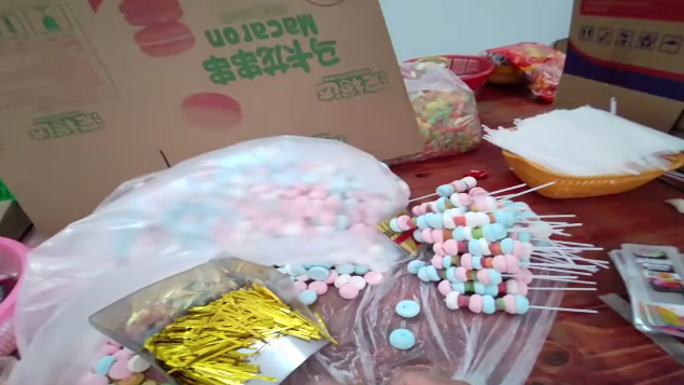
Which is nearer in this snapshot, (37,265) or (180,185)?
(37,265)

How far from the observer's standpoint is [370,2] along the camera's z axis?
2.166 ft

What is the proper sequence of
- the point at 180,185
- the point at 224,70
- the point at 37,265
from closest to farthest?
the point at 37,265, the point at 180,185, the point at 224,70

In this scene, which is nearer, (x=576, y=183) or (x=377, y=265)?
(x=377, y=265)

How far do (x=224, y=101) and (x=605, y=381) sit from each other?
0.731 metres

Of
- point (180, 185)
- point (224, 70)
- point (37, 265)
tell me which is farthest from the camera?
point (224, 70)

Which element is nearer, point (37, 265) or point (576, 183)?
point (37, 265)

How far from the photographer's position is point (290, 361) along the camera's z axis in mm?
348

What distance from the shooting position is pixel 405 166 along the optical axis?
2.441ft

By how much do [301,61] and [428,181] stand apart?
1.191 feet

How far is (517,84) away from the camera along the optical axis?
1167 mm

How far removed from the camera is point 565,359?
12.81 inches

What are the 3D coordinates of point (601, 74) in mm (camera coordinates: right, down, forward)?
(506, -298, 694)

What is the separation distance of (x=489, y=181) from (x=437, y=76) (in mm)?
373

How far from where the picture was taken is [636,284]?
374 millimetres

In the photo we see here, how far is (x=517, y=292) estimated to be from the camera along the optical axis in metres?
0.392

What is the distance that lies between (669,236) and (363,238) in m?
0.441

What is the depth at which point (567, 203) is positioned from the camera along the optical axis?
56.6 cm

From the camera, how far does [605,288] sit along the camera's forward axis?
0.403 m

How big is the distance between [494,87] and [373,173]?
867 millimetres

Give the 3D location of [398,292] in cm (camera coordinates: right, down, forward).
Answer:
(7.6, 17.6, 43.2)

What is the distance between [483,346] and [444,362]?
1.91 inches

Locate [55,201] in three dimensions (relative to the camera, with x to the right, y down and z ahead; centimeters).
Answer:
(-50.0, 2.5, 62.0)
